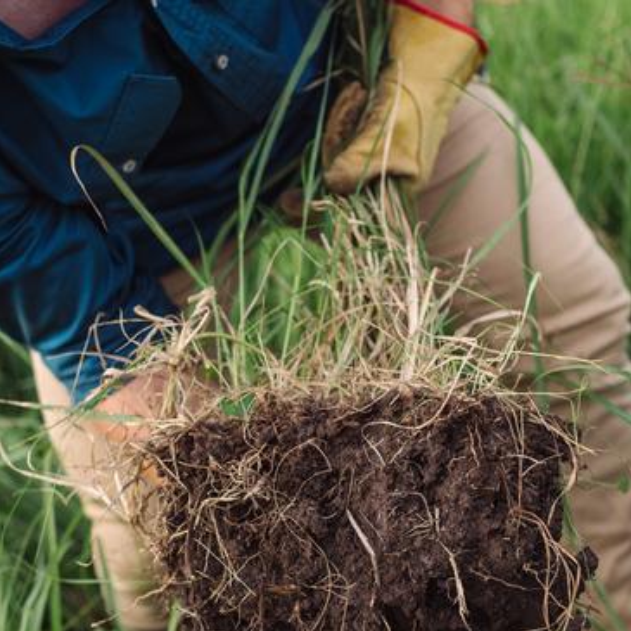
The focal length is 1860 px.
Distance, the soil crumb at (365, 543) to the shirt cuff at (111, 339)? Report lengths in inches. approx 14.7 in
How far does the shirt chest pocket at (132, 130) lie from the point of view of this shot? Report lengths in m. Somewhere near 1.489 m.
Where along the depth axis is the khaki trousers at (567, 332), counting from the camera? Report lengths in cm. Roughly 162.2 cm.
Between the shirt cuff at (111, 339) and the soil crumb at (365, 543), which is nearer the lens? The soil crumb is nearer.
